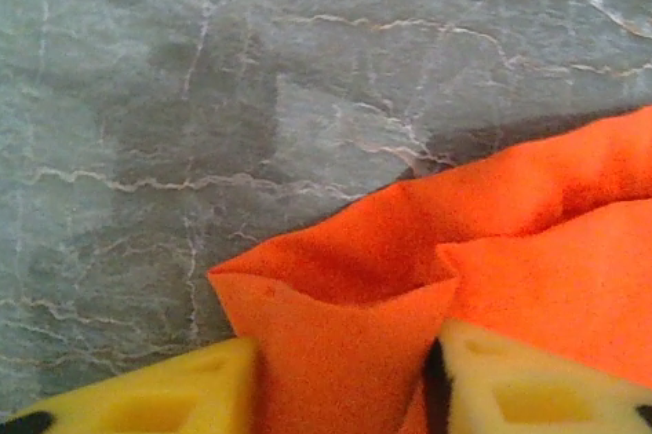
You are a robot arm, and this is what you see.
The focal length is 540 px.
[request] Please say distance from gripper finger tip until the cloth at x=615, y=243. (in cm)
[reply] Distance from the claw tips to the cloth at x=615, y=243 is estimated at 5.6 cm.
